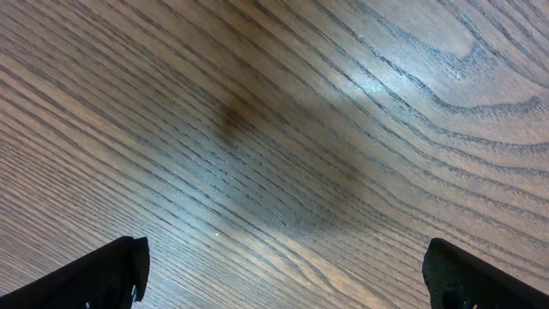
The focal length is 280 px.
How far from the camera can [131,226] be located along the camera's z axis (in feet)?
0.500

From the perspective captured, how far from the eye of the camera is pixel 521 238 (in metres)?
0.140

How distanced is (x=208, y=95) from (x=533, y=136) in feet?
0.476

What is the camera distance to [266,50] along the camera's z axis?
0.116m

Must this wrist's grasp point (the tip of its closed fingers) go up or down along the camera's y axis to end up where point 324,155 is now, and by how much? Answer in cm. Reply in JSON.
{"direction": "up", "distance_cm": 3.3}

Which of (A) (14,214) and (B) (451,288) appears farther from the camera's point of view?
(A) (14,214)

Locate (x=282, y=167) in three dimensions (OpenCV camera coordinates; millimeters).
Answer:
(3, 6, 134)

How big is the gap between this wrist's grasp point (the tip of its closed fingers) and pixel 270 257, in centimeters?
6.3

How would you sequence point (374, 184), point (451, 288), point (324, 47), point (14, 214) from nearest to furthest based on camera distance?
point (451, 288) < point (324, 47) < point (374, 184) < point (14, 214)

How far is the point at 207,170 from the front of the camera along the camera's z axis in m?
0.137

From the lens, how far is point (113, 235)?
0.511 ft

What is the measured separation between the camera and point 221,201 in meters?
0.143

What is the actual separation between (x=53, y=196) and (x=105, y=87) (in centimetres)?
7.1

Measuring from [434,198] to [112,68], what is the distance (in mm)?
162

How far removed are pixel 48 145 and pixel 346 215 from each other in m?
0.154

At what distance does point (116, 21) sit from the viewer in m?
0.115

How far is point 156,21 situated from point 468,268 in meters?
0.138

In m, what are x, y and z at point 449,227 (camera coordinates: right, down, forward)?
(0.088, 0.036, 0.140)

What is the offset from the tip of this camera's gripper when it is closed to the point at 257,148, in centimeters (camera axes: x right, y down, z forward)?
(-0.7, -3.7, 3.6)

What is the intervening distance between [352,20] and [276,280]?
5.44 inches

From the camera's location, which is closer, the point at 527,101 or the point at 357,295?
the point at 527,101

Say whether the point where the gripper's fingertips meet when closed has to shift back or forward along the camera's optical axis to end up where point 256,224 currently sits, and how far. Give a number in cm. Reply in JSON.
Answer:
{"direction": "forward", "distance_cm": 5.2}

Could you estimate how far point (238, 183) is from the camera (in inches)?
5.46

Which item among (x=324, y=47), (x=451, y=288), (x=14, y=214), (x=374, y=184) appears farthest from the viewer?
(x=14, y=214)

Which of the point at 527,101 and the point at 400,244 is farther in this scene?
the point at 400,244

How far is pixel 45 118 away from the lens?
13.3cm

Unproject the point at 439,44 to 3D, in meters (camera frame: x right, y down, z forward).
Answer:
(0.066, -0.045, 0.111)
